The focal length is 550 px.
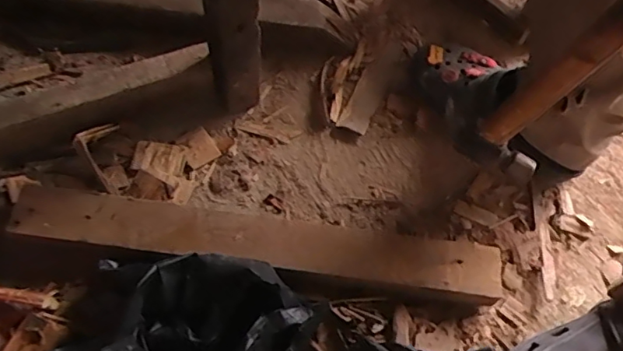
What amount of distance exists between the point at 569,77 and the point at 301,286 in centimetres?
32.9

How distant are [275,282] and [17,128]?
14.07 inches

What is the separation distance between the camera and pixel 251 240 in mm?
581

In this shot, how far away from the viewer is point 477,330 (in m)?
0.582

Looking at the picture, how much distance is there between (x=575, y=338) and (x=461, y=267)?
128 mm

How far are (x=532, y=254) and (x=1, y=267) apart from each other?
57.6cm

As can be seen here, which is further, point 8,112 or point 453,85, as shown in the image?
point 453,85

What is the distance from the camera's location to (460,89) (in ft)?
2.260

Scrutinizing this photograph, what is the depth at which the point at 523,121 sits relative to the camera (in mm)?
411

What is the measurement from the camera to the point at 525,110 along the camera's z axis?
40.3 centimetres

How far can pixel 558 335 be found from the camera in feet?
1.807

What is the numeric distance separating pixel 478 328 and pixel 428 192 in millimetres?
166

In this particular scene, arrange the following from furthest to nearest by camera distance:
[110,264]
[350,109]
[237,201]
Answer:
[350,109] > [237,201] > [110,264]

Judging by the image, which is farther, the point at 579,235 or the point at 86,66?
the point at 86,66

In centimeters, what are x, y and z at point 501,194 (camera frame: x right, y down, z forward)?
(23.3, 2.4, 66.8)

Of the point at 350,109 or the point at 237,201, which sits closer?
the point at 237,201

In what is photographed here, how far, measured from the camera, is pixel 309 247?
0.583 metres

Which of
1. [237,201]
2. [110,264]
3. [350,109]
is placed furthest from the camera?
[350,109]

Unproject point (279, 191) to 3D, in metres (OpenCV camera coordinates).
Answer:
(-0.038, 0.020, 0.661)

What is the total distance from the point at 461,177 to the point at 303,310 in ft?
0.935

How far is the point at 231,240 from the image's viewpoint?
580mm

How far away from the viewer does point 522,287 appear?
24.18 inches

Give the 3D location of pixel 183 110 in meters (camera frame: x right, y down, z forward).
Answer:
(-0.163, -0.083, 0.706)
